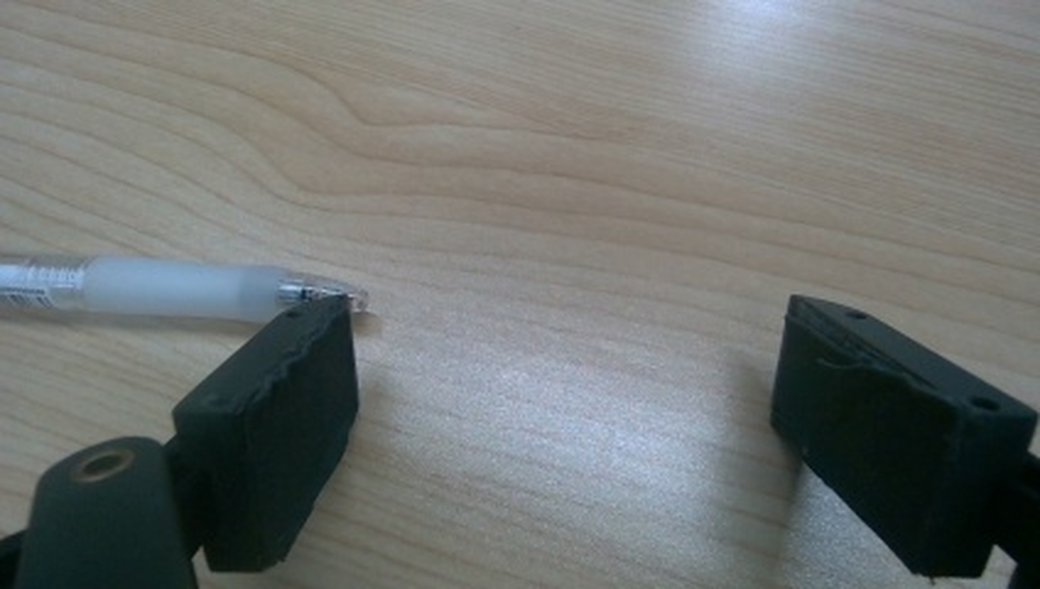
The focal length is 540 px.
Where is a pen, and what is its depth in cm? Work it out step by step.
Pixel: (116, 285)
Opposite edges: (182, 314), (184, 263)
Size in the image = √((184 - 182)² + (314 - 263)²) = 51 px
Physical size ≈ 1.0 cm
Distance from the camera = focal length · physical size / size in the image = 540 · 1.0 / 51 = 10.6 cm
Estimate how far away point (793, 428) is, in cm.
9.5
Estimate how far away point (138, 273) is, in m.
0.11
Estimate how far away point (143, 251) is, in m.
0.12
